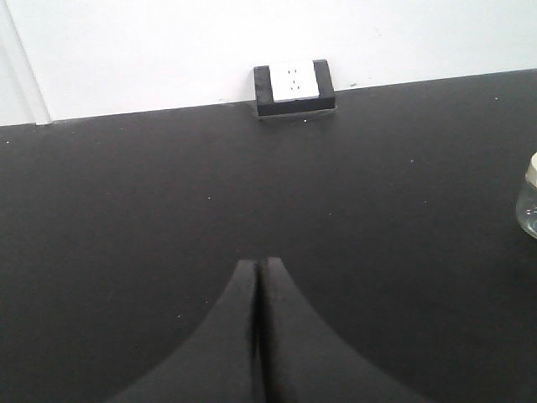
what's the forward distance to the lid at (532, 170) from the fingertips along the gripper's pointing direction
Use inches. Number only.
11.1

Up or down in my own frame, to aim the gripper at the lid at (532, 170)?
down

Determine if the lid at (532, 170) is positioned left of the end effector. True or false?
false

